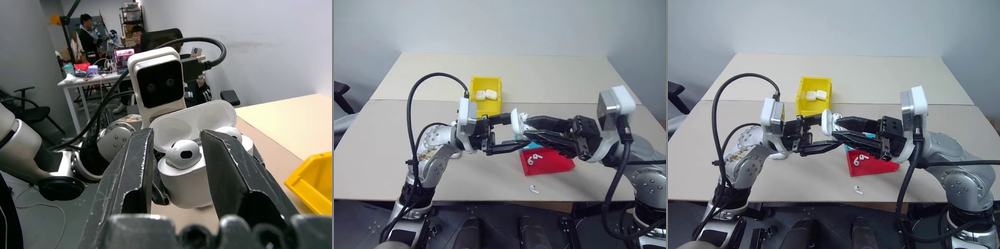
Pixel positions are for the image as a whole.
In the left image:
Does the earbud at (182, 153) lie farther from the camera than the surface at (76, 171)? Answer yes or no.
no
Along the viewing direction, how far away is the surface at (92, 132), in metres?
Looks like 0.315 metres.
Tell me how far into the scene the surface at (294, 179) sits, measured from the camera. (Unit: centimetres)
31.9 centimetres from the camera.
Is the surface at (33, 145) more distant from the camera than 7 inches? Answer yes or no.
yes
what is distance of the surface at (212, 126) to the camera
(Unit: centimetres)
Looks like 15.7 centimetres.
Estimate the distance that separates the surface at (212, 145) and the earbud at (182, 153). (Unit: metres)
I'd say 0.048 metres.
